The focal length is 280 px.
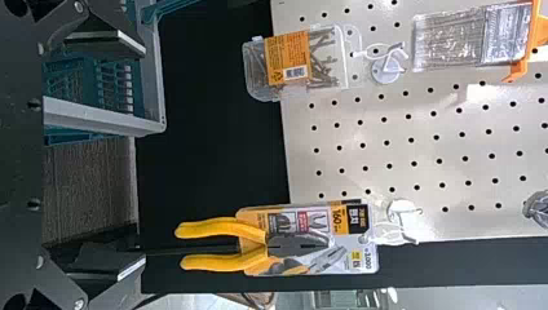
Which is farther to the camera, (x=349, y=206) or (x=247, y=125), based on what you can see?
(x=247, y=125)

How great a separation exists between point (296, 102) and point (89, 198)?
443 millimetres

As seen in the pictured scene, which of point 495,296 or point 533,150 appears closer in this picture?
point 533,150

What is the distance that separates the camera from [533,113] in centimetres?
32.4

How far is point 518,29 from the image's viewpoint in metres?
0.251

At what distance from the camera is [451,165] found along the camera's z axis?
33.7 cm

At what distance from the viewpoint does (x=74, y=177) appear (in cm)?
54.8

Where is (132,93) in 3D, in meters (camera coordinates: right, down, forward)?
(-0.182, -0.075, 0.347)

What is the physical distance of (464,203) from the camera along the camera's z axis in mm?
334

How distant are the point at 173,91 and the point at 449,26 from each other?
34.9 centimetres

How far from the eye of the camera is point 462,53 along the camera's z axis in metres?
0.264

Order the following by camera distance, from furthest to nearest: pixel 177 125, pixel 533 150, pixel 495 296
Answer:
1. pixel 495 296
2. pixel 177 125
3. pixel 533 150

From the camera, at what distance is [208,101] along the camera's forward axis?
0.402 m

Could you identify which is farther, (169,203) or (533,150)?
(169,203)

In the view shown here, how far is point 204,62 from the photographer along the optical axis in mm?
403

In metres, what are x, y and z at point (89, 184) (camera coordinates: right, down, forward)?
(-0.365, 0.059, 0.539)

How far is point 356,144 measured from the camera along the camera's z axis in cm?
35.6

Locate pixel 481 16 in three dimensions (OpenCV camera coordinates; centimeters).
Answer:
(18.4, -12.5, 25.2)

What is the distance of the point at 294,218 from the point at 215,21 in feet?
0.989

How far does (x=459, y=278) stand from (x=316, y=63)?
12.66 inches

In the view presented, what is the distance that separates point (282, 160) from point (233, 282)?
0.191 metres

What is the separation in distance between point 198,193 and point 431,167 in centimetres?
31.2

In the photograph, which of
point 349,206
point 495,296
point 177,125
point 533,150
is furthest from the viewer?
point 495,296
